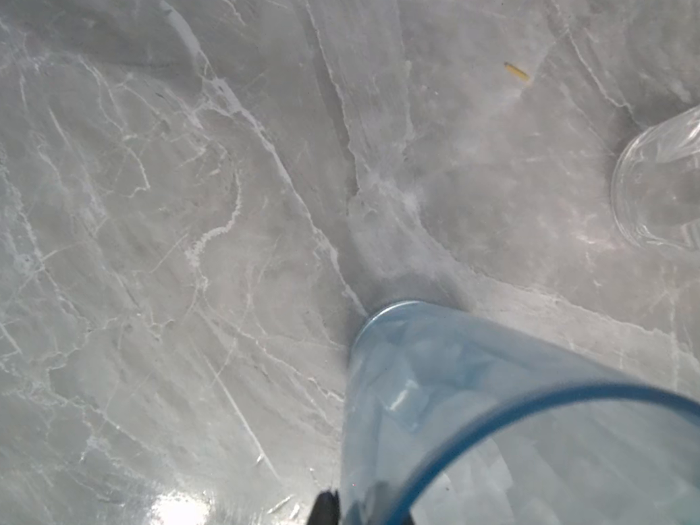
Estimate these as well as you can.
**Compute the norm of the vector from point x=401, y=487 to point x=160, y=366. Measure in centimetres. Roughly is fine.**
15 cm

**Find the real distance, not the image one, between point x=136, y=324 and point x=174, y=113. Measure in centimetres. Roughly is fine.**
9 cm

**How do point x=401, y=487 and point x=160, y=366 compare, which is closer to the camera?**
Point x=401, y=487

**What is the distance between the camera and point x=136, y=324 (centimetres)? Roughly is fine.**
20 cm

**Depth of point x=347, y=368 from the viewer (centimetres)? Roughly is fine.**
21 cm

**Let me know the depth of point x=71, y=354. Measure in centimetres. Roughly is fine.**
20 cm

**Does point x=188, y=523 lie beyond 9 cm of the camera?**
Yes

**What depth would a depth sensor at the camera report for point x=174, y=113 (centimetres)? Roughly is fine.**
20 cm

